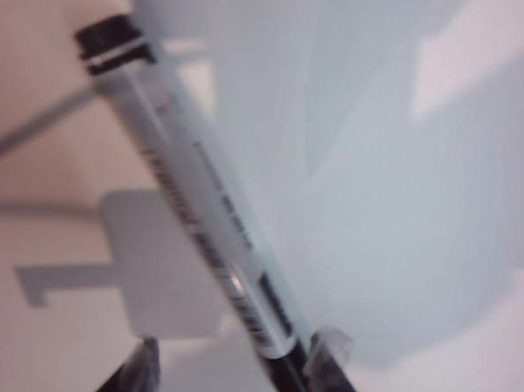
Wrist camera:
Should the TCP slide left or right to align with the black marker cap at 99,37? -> left
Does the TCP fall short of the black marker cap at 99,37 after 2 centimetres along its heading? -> yes
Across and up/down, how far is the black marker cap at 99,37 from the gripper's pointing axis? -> 3.4 centimetres left and 6.1 centimetres up
